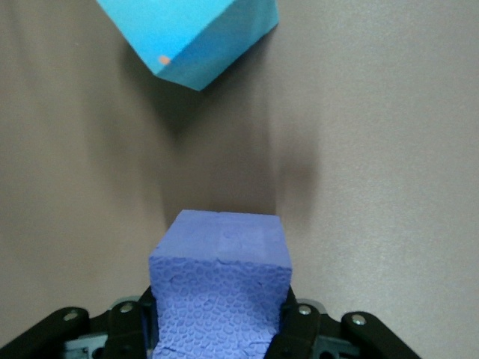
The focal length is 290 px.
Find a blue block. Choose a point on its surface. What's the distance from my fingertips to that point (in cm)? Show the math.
Where the fingertips would meet: at (223, 292), depth ≈ 16.4 cm
Blue block: at (220, 265), depth ≈ 11.5 cm
Forward = object depth − fingertip depth = 11.5 − 16.4 = -4.9 cm
Right of the fingertips ≈ 0.2 cm
Down from the fingertips ≈ -2.9 cm
Total distance = √(forward² + right² + down²) = √((-4.9)² + 0.2² + (-2.9)²) = 5.7 cm
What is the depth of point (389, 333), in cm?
10.0
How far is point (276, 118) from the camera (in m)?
0.166
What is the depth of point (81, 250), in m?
0.208
